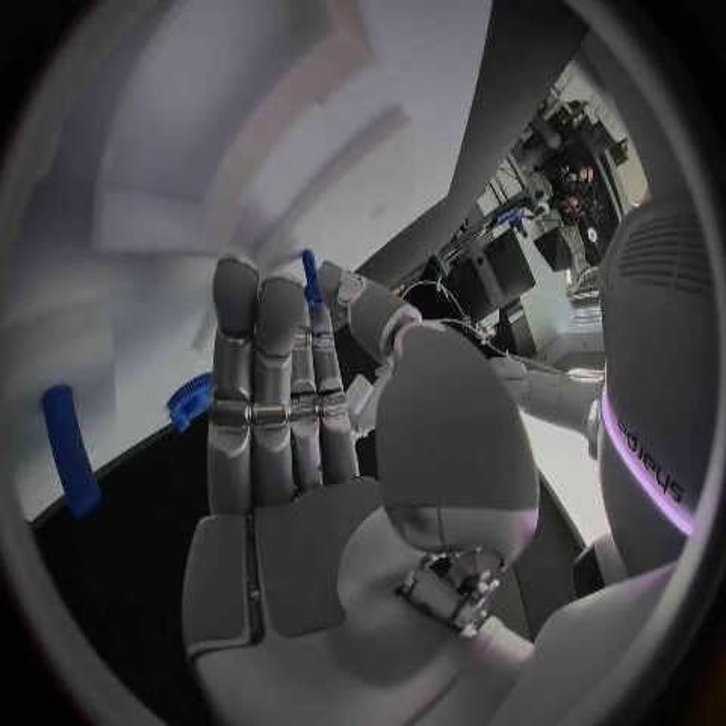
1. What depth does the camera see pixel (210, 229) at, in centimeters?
6.2
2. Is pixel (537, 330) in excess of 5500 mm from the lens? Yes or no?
no
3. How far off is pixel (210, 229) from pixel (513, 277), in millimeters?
1251
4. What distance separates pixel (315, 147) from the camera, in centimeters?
6.1
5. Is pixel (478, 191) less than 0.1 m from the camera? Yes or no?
no
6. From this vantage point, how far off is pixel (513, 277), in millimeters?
871
